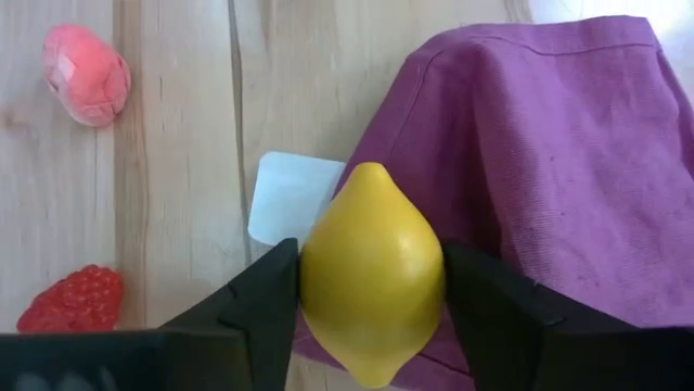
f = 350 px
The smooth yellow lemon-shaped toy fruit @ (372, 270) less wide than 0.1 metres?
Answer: yes
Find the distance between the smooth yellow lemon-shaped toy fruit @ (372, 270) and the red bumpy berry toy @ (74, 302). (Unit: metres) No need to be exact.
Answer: 0.09 metres
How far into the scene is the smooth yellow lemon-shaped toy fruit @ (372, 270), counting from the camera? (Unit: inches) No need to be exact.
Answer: 3 inches
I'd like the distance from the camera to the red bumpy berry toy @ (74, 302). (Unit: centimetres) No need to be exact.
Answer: 10 centimetres
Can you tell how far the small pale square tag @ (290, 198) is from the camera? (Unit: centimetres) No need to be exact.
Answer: 13 centimetres
